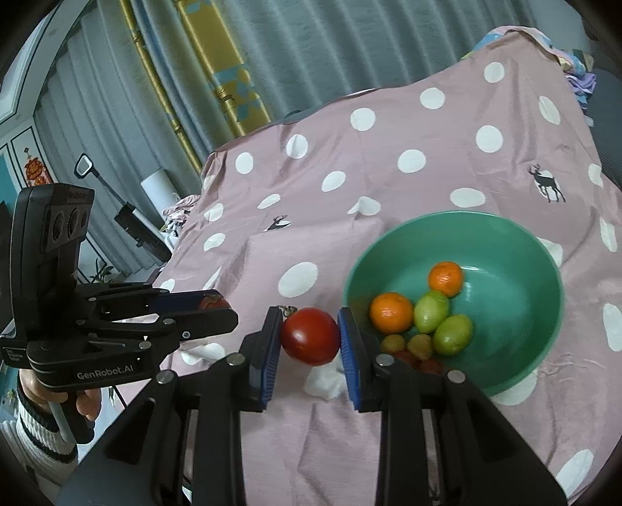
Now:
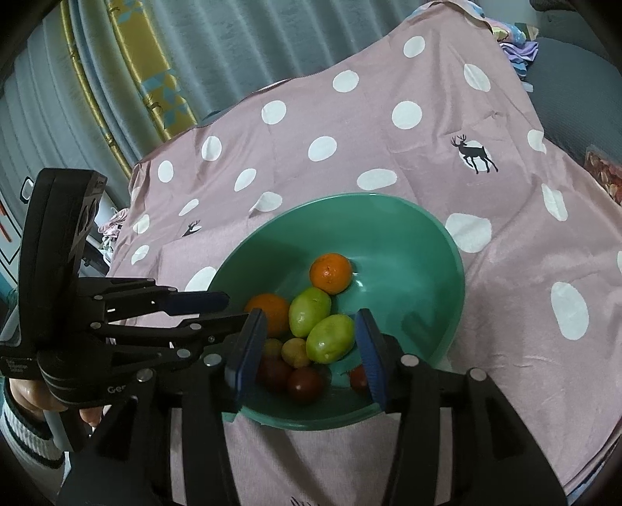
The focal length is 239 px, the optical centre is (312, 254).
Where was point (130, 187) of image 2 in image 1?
[202, 174]
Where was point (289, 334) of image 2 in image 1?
[414, 330]
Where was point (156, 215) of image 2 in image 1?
[231, 204]
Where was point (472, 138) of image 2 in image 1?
[545, 168]
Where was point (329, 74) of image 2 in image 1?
[416, 89]
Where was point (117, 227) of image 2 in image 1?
[184, 212]
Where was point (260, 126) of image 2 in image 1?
[349, 131]
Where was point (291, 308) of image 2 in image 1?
[418, 307]
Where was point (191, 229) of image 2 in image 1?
[278, 222]
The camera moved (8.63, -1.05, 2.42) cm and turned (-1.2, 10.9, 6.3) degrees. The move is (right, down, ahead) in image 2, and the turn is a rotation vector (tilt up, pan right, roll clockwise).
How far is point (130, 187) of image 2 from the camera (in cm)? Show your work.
Same point in image 1: (202, 174)
Lens distortion: too large to triangulate
Estimated depth ≈ 62.8 cm
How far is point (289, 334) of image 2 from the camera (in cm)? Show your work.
Same point in image 1: (414, 330)
Lens distortion: too large to triangulate
Estimated depth ≈ 21.8 cm
